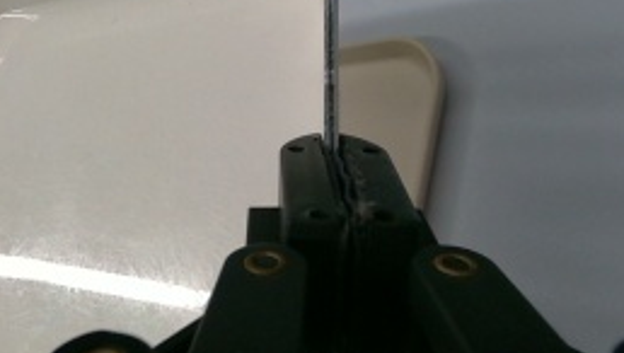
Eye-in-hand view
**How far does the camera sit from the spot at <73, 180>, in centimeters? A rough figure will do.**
19

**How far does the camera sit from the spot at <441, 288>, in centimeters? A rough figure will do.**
7

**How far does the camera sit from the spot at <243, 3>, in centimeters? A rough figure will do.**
17

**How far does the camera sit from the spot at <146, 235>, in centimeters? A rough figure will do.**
17

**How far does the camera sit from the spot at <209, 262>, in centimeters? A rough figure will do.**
16

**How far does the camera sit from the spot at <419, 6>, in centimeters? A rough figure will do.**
28

